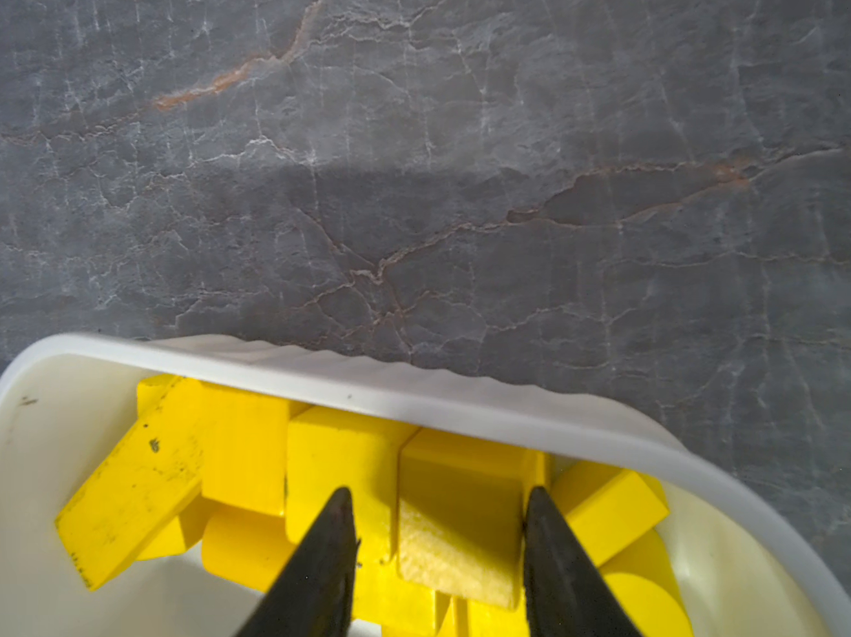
Prompt: quick check: the white plastic tub at (x=37, y=426) left or right of the tool tip
Reply in plain English.
Response: Left for the white plastic tub at (x=37, y=426).

Prompt: By how much, and which way, is the bright yellow painted wooden block at (x=144, y=485) off to the side of the gripper? Reply in plain English.
Response: Looks like 98 mm to the left.

Prompt: how far do the fingers have to go forward to get to the white plastic tub at (x=37, y=426)
Reply in plain English.
Response: About 50 mm.

Prompt: how far forward must the claw go to be level with the bright yellow painted wooden block at (x=144, y=485)
Reply in plain English.
Response: 37 mm in the pointing direction.

